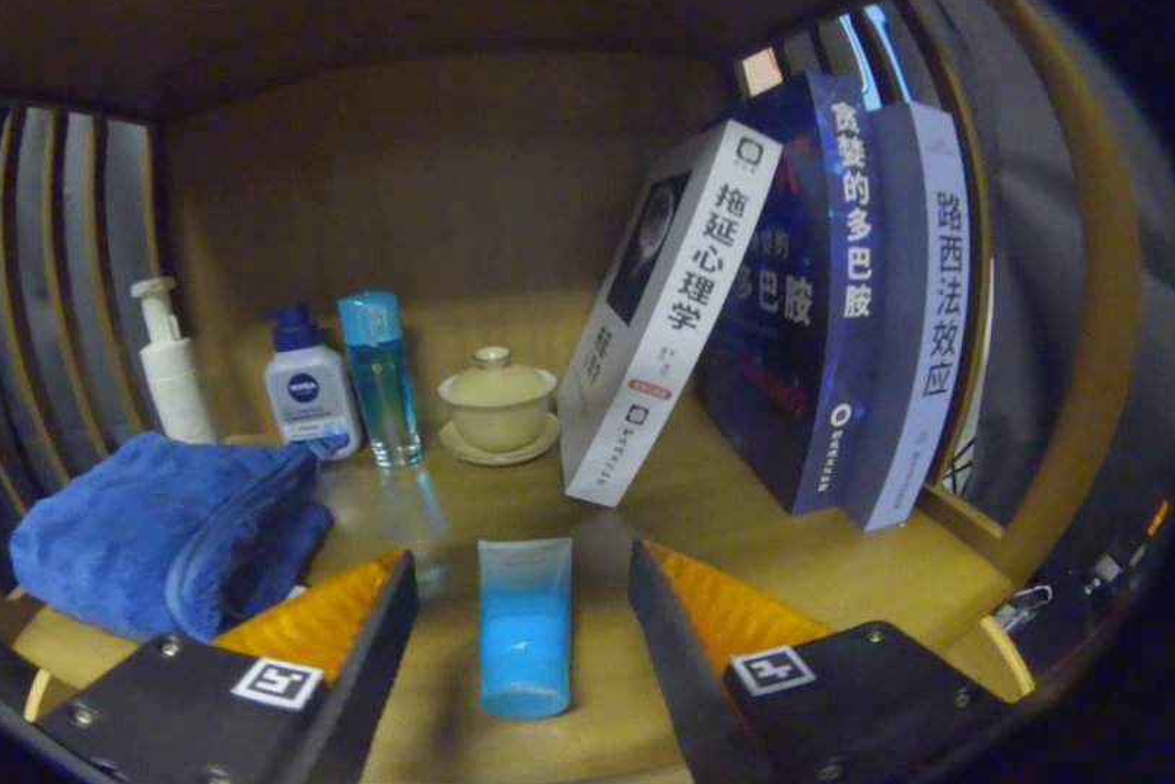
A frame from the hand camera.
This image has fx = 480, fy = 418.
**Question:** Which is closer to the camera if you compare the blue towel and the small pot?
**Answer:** the blue towel

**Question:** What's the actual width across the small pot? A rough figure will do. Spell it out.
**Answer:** seventy-three millimetres

